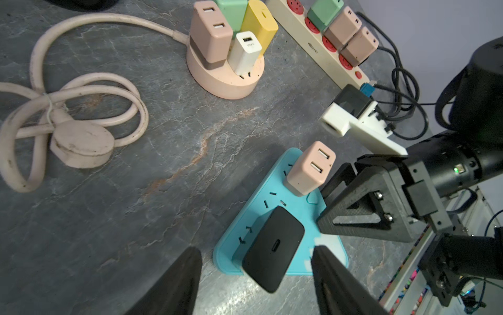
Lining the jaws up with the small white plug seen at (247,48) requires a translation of 0.3in left and 3.9in up.
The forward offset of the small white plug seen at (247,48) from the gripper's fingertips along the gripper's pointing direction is 6.3in.
